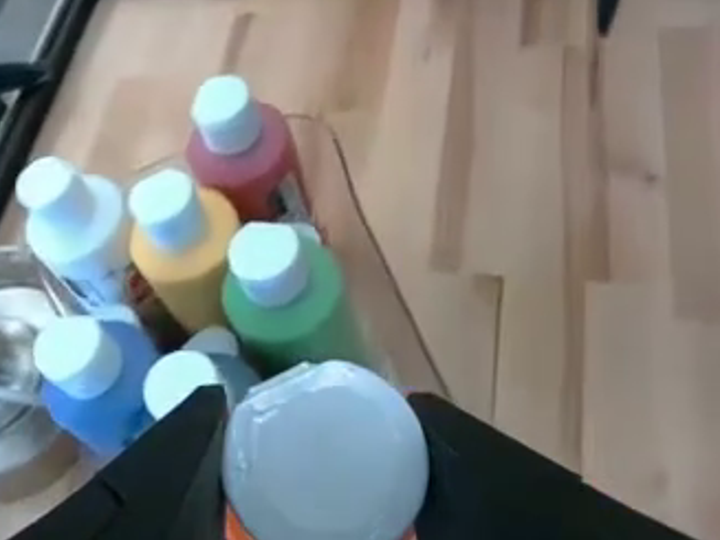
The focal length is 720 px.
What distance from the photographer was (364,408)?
92 millimetres

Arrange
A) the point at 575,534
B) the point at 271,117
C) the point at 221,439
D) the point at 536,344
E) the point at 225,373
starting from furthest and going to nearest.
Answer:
the point at 536,344, the point at 271,117, the point at 225,373, the point at 221,439, the point at 575,534

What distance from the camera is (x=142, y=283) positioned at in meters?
0.338

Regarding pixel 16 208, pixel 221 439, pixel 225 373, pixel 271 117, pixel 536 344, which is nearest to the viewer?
pixel 221 439

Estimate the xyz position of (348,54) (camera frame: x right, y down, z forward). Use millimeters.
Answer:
(-10, -161, 543)

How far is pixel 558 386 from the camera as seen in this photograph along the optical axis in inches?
15.62

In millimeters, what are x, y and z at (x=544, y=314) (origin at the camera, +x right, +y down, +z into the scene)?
(101, 25, 418)

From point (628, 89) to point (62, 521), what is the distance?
49.3cm

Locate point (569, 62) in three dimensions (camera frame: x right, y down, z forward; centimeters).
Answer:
(13.7, -13.8, 50.9)

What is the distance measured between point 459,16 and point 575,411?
1.004 feet

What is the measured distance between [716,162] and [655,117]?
0.152ft

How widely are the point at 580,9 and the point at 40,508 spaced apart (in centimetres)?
48.7

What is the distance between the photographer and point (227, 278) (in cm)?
28.7

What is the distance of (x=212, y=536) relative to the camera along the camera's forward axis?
0.084 meters

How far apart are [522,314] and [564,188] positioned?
0.090 meters

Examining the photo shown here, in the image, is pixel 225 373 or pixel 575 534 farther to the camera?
pixel 225 373

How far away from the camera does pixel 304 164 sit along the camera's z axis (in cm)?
49.5

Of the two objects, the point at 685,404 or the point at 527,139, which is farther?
the point at 527,139

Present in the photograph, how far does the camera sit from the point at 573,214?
1.473 ft

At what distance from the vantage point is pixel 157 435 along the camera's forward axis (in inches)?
3.28

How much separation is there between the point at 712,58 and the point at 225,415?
0.491 m

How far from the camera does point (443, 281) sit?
1.432 ft
